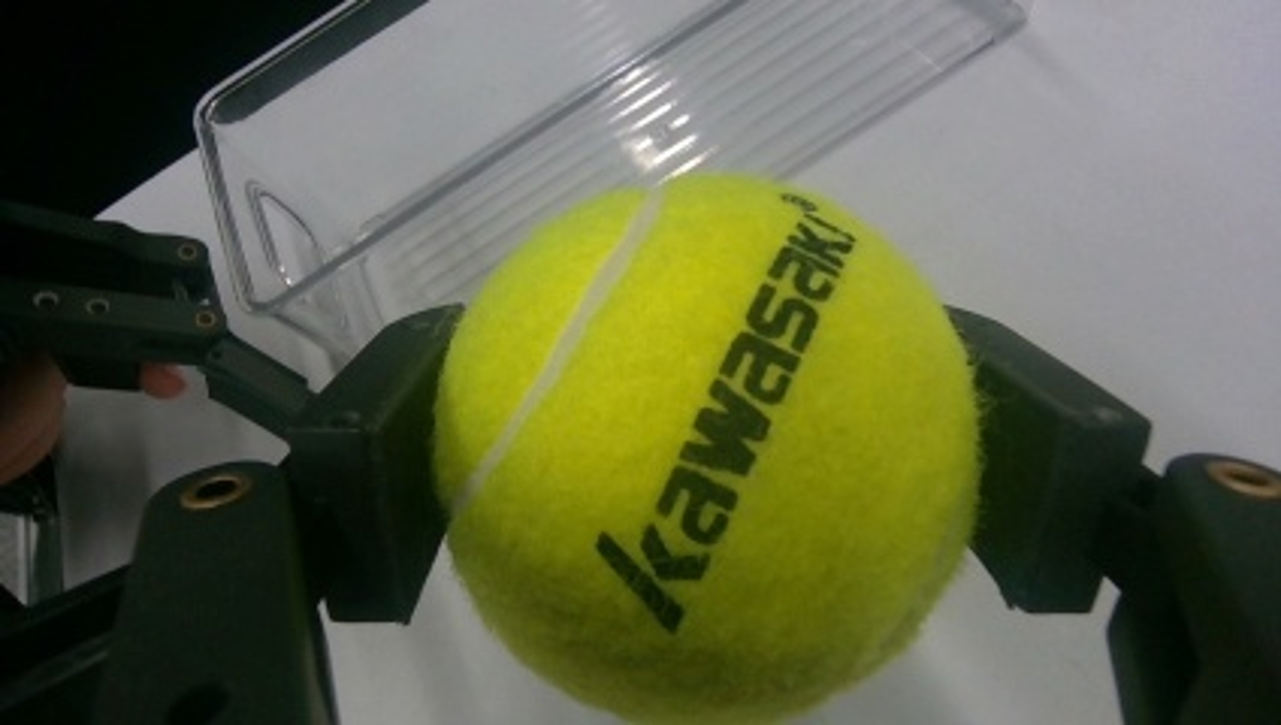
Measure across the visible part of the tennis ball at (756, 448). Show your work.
True span: about 6.2 cm
Edge pixels: (436, 448), (977, 448)
Span in pixels = 977 - 436 = 541 px
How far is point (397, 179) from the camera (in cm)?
27.4
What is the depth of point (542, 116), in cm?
26.8
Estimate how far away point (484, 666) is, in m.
0.184
